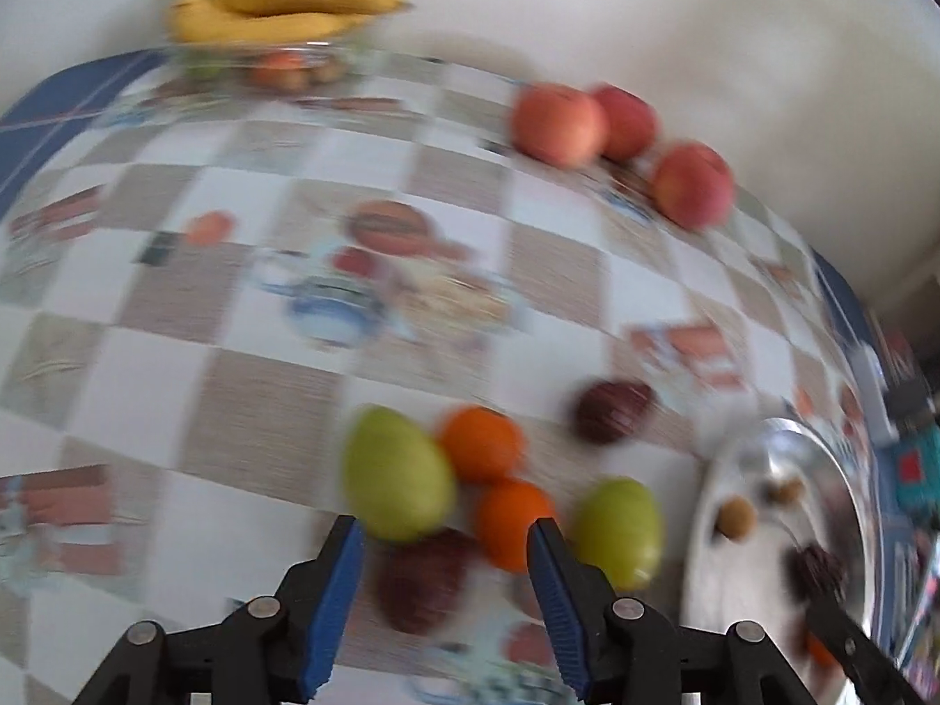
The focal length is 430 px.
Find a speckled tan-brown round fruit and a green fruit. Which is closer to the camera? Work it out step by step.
Speckled tan-brown round fruit: pixel (737, 518), depth ≈ 19.0 cm
Green fruit: pixel (400, 490), depth ≈ 14.2 cm
Compare the depths: 14.2 < 19.0
Closer to the camera: green fruit
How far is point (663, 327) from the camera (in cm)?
24.3
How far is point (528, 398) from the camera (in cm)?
20.7
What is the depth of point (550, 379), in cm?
21.3
